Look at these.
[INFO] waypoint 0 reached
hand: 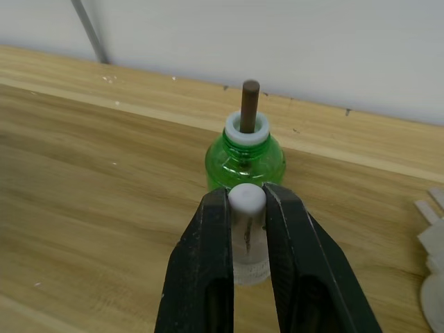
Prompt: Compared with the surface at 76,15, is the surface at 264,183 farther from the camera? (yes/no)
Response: No.

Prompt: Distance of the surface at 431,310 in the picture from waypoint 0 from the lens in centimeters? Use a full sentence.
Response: Seen from the camera, the surface at 431,310 in the picture from waypoint 0 lies at a depth of 12.8 cm.

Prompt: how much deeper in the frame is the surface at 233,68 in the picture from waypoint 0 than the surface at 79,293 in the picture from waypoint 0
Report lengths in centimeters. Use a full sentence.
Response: Relative to the surface at 79,293 in the picture from waypoint 0, the surface at 233,68 in the picture from waypoint 0 is further back by 10.1 cm.

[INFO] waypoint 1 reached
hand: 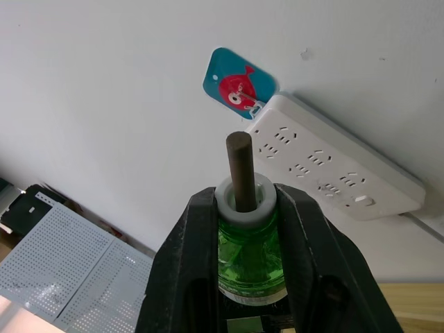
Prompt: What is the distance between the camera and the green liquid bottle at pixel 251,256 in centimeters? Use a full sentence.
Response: Measured from the camera, the green liquid bottle at pixel 251,256 is 9.3 cm away.

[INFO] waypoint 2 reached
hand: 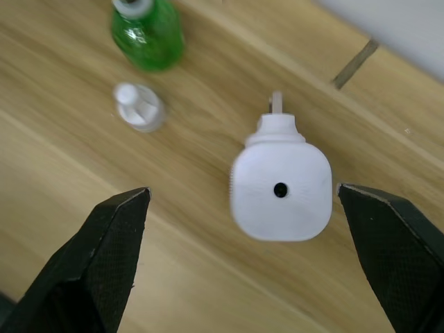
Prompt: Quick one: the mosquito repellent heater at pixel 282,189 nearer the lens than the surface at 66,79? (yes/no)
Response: Yes.

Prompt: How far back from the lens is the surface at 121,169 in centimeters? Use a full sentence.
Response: The camera sees the surface at 121,169 at a depth of 19.1 cm.

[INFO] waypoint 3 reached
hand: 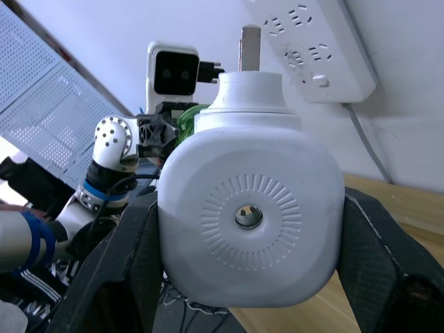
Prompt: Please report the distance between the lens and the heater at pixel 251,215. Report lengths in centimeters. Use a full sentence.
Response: In this image, the depth of the heater at pixel 251,215 is roughly 8.8 cm.

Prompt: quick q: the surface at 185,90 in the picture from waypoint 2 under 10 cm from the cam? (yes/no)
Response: No.

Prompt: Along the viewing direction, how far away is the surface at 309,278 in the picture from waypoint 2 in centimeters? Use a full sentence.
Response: The surface at 309,278 in the picture from waypoint 2 has a depth from the camera of 18.7 cm.

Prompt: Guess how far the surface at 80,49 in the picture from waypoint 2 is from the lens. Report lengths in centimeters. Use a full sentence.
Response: The depth of the surface at 80,49 in the picture from waypoint 2 is 20.0 cm.

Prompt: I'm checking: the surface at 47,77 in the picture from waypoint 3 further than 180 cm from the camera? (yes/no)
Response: No.

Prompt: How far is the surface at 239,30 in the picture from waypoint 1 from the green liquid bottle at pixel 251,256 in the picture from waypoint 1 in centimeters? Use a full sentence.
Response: The distance separating the surface at 239,30 in the picture from waypoint 1 and the green liquid bottle at pixel 251,256 in the picture from waypoint 1 is roughly 17.9 cm.

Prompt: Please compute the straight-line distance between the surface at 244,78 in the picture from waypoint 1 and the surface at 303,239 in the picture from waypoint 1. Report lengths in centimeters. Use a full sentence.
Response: The straight-line distance between the surface at 244,78 in the picture from waypoint 1 and the surface at 303,239 in the picture from waypoint 1 is 19.8 cm.

